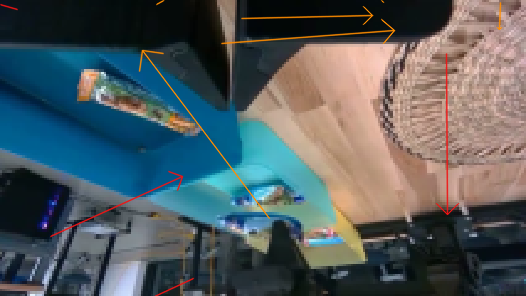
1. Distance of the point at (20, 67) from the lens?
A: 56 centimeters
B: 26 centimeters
B: 26 centimeters
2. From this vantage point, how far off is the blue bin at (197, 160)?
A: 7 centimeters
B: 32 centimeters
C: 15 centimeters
B: 32 centimeters
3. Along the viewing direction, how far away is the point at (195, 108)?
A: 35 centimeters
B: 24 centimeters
B: 24 centimeters
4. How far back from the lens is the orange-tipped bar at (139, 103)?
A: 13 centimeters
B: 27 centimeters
B: 27 centimeters
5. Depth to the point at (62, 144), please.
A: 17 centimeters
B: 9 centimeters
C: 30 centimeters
C: 30 centimeters
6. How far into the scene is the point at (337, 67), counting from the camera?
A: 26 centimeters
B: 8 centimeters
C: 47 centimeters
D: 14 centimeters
A: 26 centimeters
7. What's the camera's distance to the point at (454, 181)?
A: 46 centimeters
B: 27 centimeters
A: 46 centimeters
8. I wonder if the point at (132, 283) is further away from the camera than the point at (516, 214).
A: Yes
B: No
A: Yes
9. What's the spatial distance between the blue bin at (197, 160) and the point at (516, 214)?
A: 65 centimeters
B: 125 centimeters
A: 65 centimeters
